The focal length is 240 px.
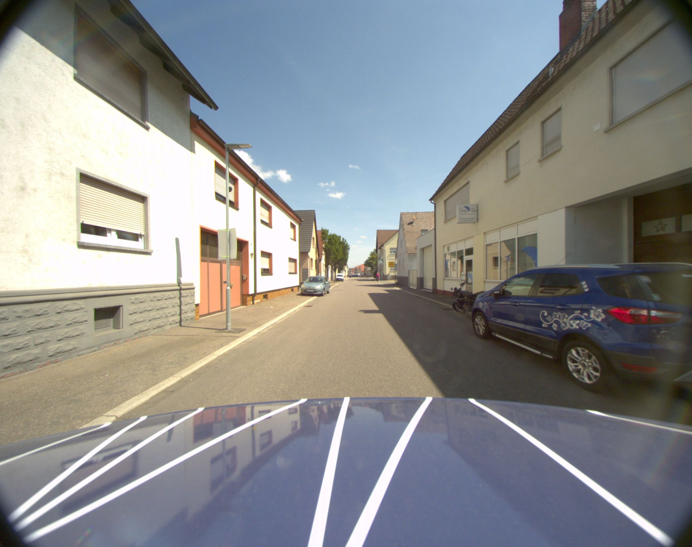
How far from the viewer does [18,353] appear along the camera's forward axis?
3684 millimetres

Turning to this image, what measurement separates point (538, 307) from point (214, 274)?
9.90 m

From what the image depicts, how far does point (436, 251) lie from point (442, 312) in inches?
336

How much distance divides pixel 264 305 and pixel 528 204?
1225 cm

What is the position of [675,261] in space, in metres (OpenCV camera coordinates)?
(8.04, -0.37, 5.96)

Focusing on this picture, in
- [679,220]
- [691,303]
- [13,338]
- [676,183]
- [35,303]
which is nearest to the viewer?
[691,303]

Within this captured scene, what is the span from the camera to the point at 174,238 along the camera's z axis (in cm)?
699

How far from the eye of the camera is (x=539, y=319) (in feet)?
12.7

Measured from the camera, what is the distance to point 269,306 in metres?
12.6

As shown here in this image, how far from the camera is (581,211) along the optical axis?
6908mm

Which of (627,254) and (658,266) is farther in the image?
(627,254)

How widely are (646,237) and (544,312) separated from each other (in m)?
5.93

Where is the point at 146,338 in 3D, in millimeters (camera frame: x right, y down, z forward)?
(-4898, 1507, 5916)

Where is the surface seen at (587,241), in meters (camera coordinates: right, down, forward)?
(6.82, -1.00, 6.90)

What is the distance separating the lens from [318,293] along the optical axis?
17.3m

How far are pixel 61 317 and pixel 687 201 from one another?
13.3m

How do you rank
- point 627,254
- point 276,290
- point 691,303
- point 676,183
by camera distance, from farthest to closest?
point 276,290 → point 627,254 → point 676,183 → point 691,303

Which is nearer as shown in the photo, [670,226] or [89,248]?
[89,248]

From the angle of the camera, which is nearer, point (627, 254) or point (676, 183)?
point (676, 183)

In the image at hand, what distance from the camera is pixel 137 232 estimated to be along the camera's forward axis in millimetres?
5937

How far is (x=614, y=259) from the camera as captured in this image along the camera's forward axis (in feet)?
22.6

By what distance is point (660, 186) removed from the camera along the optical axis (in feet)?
16.1

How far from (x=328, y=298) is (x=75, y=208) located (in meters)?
13.2
